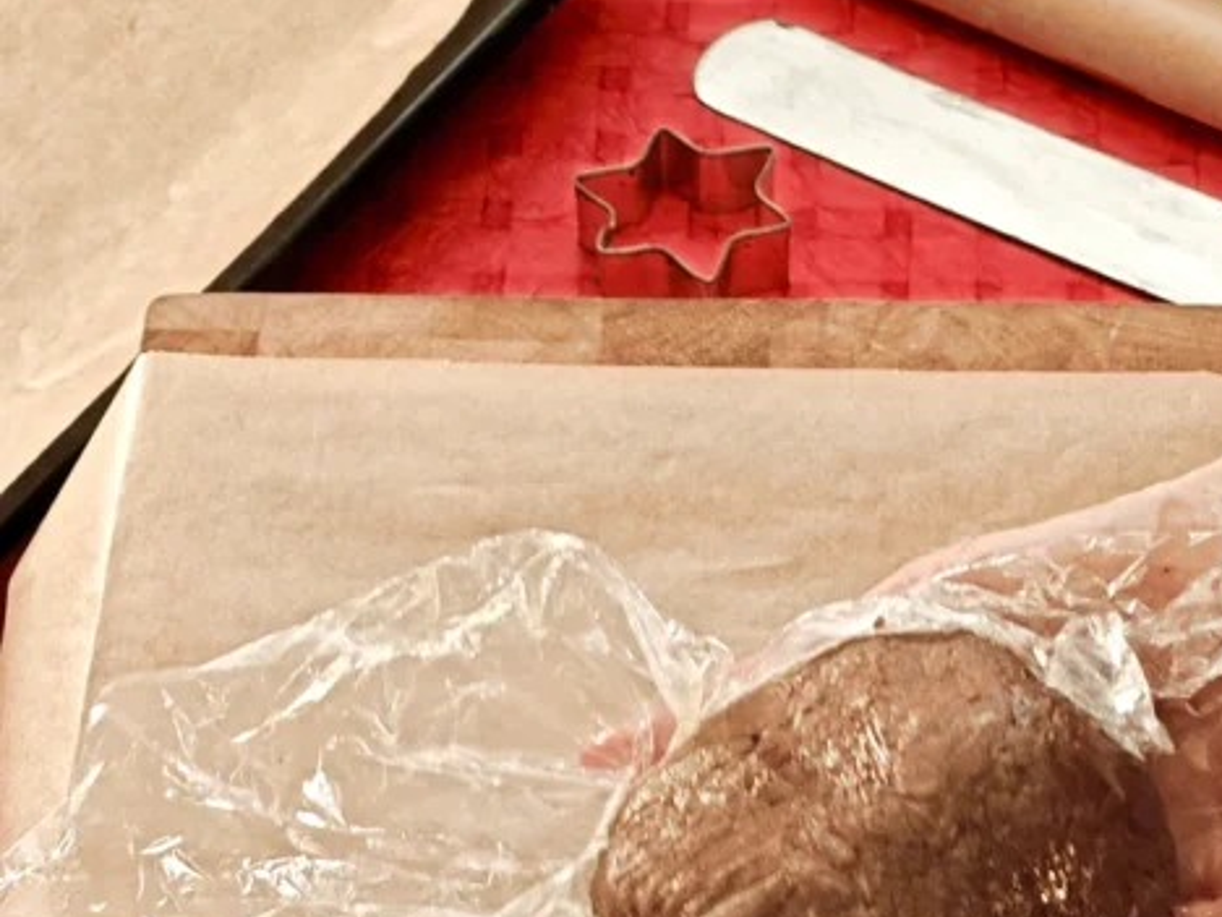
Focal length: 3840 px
Q: Give the 3D distance separating the metal cookie cutter at pixel (698, 192) and the spot at (849, 497). In inches, please.
A: 5.6 inches
Q: How far is the metal cookie cutter at pixel (698, 192) from me, looking through this camera (inches)?
A: 42.8 inches
Q: How far away does the metal offset spatula sit from the point where this was shot (inches)?
A: 42.7 inches
